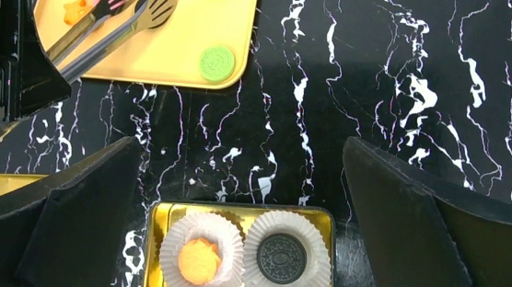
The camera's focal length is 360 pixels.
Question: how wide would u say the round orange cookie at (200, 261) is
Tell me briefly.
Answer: The round orange cookie at (200, 261): about 4.1 cm.

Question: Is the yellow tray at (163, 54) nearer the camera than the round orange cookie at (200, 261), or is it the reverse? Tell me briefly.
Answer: That's the round orange cookie.

